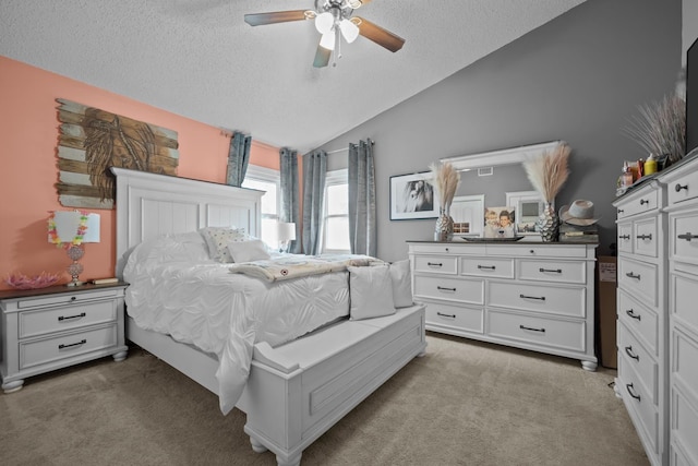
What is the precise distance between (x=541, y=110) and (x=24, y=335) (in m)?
4.65

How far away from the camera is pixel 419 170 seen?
3.74 metres

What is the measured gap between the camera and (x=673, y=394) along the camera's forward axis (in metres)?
1.09

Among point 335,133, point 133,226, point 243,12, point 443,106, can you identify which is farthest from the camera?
point 335,133

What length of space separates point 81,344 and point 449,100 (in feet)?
13.9

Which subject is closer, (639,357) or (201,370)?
(639,357)

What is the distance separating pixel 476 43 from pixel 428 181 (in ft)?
4.90

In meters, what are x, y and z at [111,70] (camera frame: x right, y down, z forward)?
(-2.02, -1.39, 2.52)

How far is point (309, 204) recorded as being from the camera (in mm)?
4602

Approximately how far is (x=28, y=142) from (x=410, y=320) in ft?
10.8

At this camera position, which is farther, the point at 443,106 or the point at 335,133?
the point at 335,133

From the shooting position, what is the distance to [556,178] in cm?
263

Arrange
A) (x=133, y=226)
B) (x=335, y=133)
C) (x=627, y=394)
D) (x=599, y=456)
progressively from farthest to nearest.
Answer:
(x=335, y=133), (x=133, y=226), (x=627, y=394), (x=599, y=456)

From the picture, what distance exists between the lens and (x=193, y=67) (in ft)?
8.84

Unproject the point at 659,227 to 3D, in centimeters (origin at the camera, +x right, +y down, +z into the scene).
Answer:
(124, -2, 118)

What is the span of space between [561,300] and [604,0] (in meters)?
2.75

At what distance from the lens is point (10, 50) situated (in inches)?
86.2

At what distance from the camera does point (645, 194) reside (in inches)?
51.8

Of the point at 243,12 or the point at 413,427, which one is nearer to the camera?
the point at 413,427

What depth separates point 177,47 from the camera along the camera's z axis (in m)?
2.46

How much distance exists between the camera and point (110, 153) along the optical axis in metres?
2.74

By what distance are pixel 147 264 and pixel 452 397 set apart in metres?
2.53

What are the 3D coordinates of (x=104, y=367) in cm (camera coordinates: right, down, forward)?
(-192, 105, 231)
